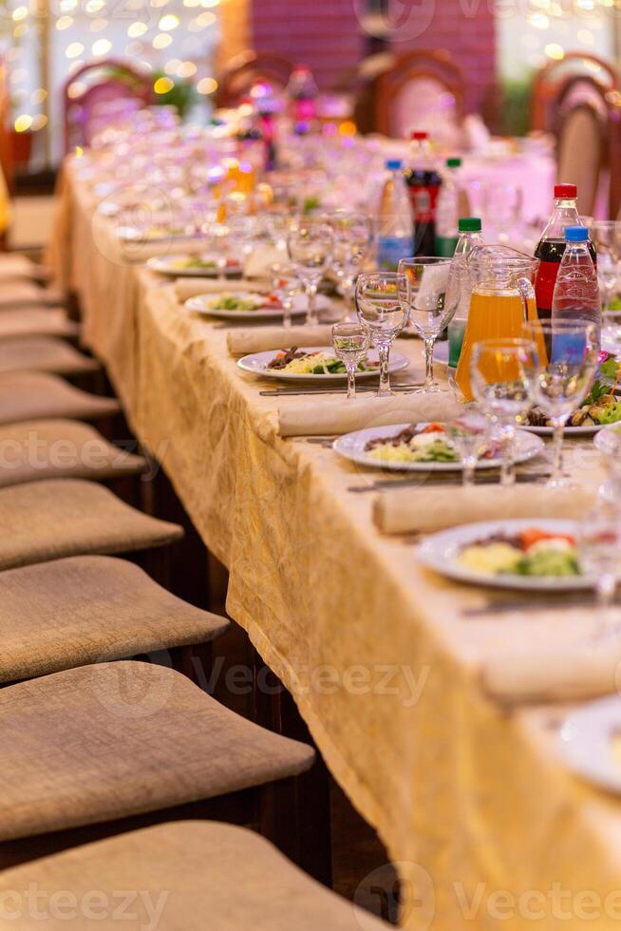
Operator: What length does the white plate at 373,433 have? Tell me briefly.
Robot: Probably 0.24m.
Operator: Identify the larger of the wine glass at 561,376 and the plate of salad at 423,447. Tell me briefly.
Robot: Going with the plate of salad.
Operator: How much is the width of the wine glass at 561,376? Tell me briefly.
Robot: I'd estimate 0.07m.
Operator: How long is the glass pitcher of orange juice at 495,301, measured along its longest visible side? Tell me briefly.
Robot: 0.21m end to end.
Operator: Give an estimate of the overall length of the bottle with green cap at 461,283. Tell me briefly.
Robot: Looks like 0.21m.
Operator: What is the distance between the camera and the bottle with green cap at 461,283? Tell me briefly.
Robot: Roughly 2.78m.
